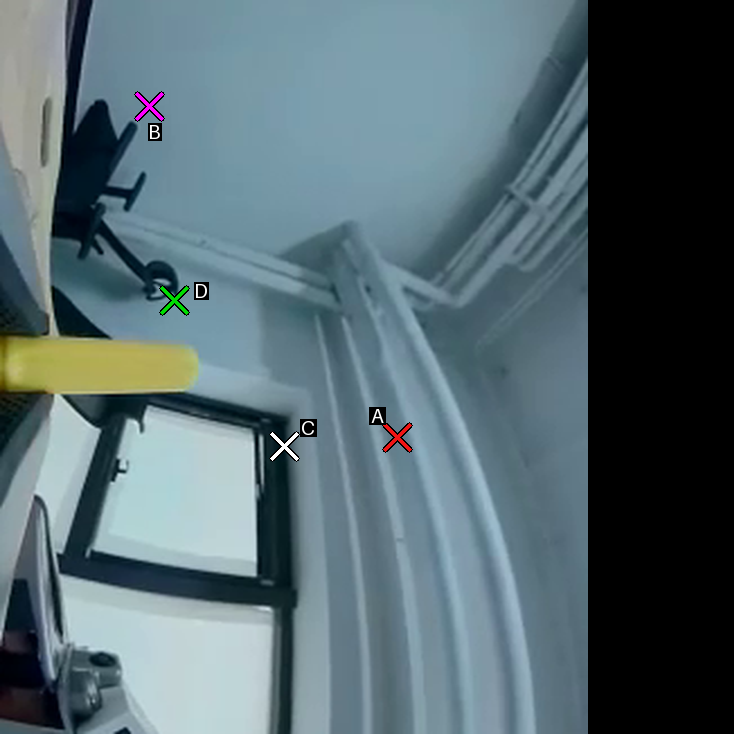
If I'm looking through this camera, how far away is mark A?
4.6 ft

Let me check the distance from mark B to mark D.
3.7 ft

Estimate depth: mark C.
6.0 ft

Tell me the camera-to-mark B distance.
4.9 ft

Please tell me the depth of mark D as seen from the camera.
5.7 ft

